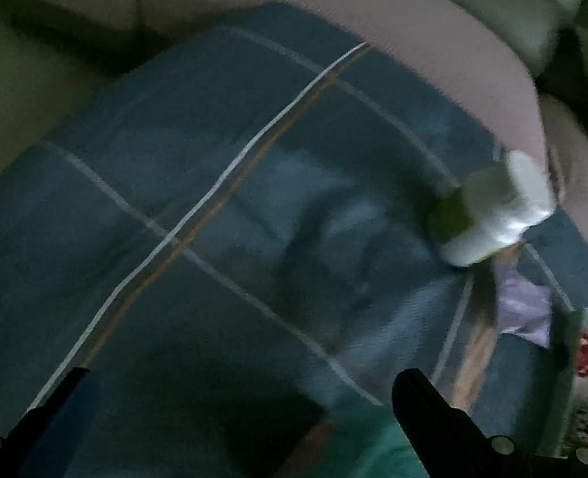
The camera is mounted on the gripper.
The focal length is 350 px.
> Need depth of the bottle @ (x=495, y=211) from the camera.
21.2 cm
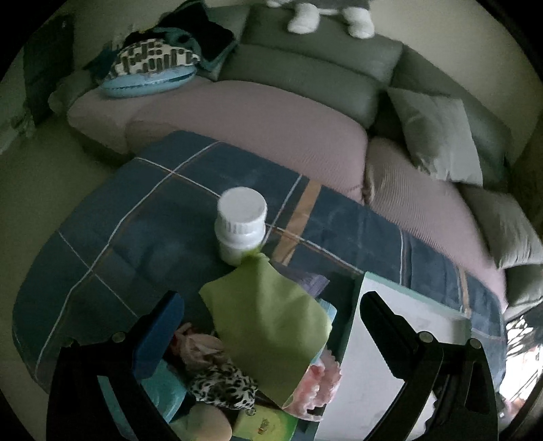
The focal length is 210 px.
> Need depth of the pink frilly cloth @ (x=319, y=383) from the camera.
16.4 cm
